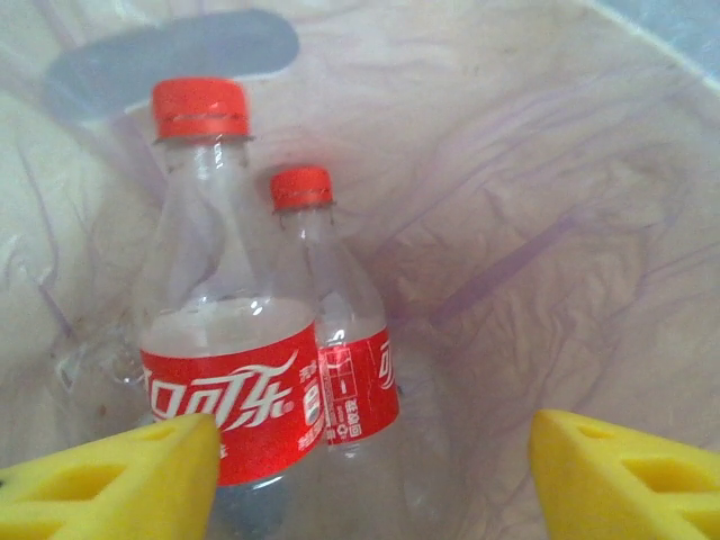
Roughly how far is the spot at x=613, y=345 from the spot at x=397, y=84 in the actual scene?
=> Around 0.134 m
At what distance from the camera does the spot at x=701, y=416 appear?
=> Around 0.142 m
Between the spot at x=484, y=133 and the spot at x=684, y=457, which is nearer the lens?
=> The spot at x=684, y=457
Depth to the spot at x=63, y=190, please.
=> Around 0.169 m
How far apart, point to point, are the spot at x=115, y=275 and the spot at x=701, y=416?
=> Around 0.247 m
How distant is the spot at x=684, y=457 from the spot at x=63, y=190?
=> Around 0.204 m
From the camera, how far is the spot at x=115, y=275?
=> Around 0.214 m
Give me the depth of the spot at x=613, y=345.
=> Around 0.168 m
